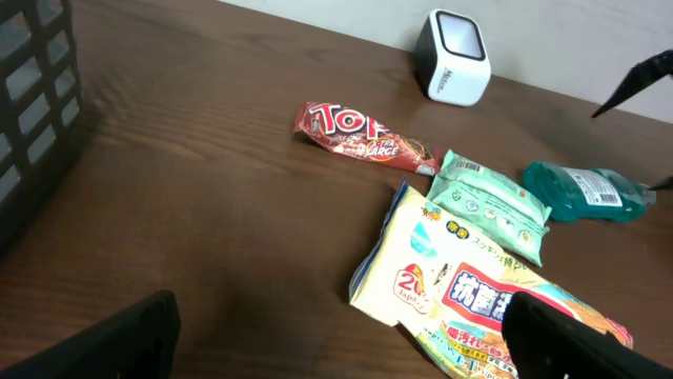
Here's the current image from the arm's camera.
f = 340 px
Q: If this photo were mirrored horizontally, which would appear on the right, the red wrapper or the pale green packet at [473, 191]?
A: the red wrapper
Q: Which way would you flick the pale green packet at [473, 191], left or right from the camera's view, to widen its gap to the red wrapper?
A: right
